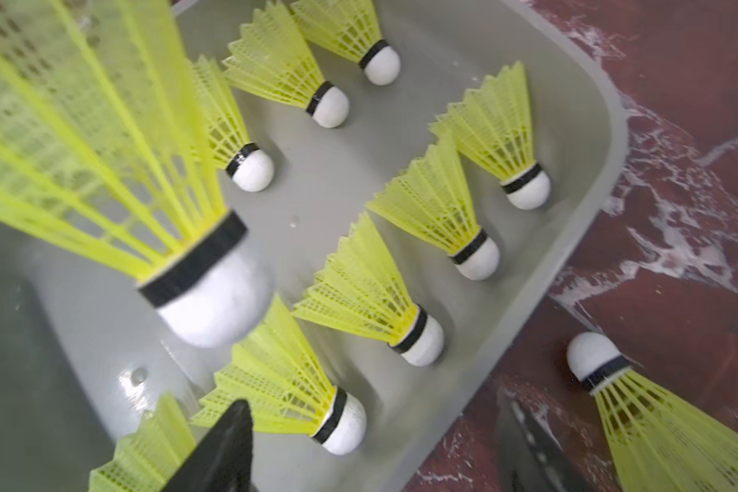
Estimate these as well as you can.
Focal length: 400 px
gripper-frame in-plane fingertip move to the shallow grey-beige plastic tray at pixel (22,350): 20.0 centimetres left, 8.8 centimetres down
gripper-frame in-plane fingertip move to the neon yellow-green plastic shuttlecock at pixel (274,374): 4.6 centimetres left, 6.4 centimetres down
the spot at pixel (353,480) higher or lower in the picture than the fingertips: lower
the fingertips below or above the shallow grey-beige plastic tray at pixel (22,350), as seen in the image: below
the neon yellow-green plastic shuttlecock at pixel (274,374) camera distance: 18.3 centimetres
